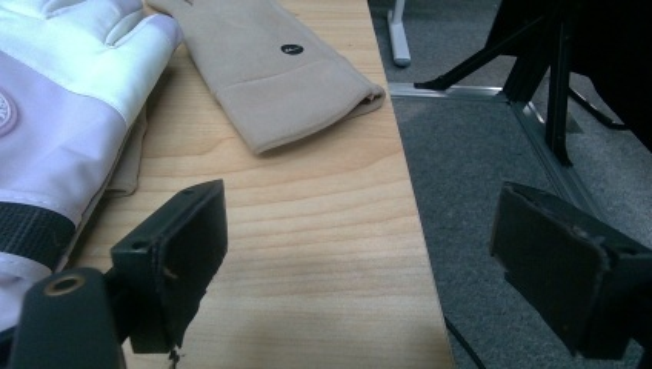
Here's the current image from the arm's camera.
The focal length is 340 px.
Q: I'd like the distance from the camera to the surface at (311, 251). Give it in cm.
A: 13.2 centimeters
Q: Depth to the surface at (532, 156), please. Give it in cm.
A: 114.9 centimeters
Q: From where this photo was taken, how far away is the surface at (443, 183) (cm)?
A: 105.0 centimeters
